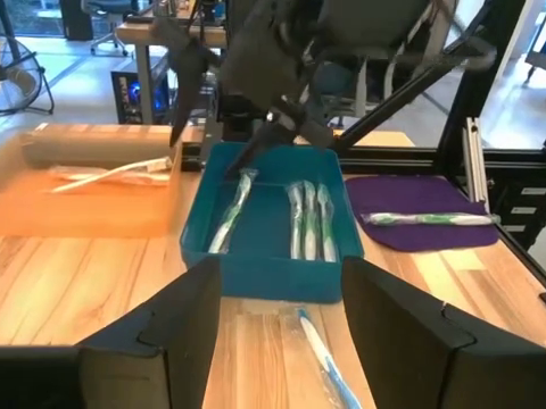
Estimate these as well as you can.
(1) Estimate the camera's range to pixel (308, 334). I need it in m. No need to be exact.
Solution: 0.36 metres
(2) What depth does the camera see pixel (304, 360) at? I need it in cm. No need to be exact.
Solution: 34 centimetres
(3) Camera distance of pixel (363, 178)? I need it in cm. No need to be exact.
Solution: 63 centimetres
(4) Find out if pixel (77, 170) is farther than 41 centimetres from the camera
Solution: Yes
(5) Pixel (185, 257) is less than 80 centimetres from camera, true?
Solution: Yes
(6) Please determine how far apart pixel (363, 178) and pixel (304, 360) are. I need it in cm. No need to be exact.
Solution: 36 centimetres
